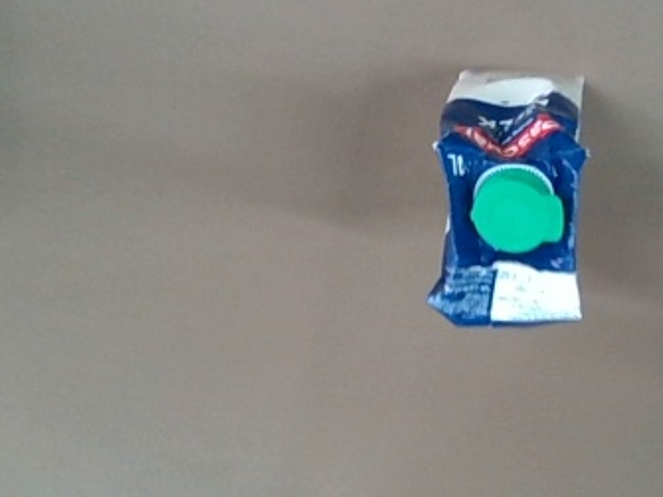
I'm curious how wide the green cap is. (Unit: millimeters) Roughly is fine. Answer in JSON. -> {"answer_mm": 33}
